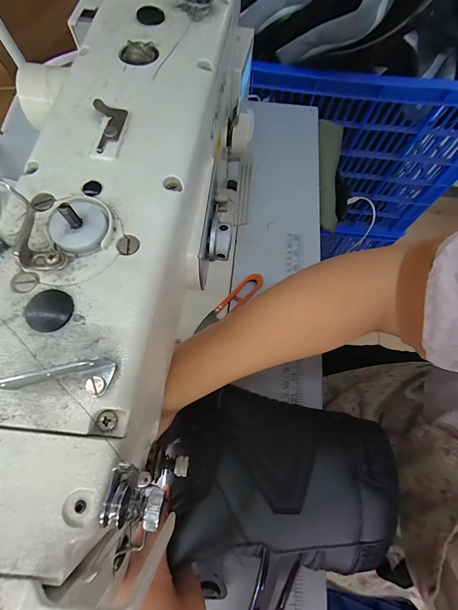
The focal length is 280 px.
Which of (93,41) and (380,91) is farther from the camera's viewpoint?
(380,91)

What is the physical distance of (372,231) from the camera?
0.88m

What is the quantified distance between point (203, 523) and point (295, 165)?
49.4 centimetres

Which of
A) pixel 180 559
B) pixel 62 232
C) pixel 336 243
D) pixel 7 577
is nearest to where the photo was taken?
pixel 7 577

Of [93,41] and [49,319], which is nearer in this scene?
[49,319]

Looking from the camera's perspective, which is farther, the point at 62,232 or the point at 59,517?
the point at 62,232

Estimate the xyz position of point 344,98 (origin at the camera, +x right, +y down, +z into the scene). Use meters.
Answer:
(0.208, -0.372, 0.501)

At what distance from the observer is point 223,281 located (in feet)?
1.28

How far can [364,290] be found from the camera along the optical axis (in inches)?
8.61

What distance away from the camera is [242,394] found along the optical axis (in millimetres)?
267

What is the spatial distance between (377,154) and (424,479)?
621mm

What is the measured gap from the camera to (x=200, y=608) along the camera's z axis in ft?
0.67

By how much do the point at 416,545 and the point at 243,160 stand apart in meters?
0.48

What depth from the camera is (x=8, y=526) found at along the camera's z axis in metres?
0.10

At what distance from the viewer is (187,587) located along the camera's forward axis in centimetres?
20.8

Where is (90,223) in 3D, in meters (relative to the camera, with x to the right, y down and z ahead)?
(-0.072, -0.042, 0.144)

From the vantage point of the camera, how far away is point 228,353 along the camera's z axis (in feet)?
0.77

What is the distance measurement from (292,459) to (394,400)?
1.002 feet

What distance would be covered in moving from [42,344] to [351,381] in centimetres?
51.1

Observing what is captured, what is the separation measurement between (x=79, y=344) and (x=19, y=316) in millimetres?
32

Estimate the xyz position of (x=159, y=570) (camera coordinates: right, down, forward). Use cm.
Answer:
(-5.0, 19.1, 20.0)

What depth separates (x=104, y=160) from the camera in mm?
164

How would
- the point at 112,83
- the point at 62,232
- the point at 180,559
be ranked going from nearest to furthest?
the point at 62,232 < the point at 112,83 < the point at 180,559
